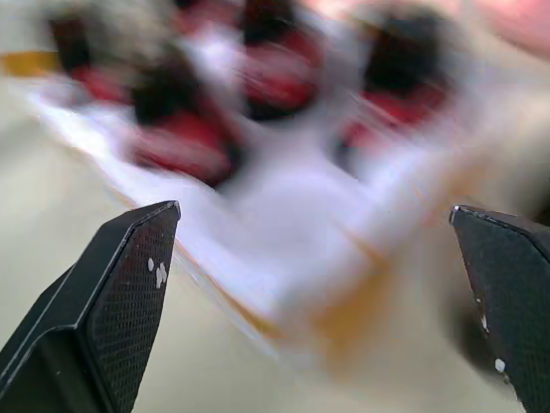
[request] In this picture, how far from the camera is the spot at [534, 274]? In cm, please.
[reply] ~7.2 cm
[request] Is the camera closer to the spot at [117, 357] than to the spot at [491, 304]? Yes or no?
[reply] yes
[request] Find the real distance, not the image one, between the spot at [238, 83] and the spot at [534, 309]. In cm, please.
[reply] ~17.6 cm
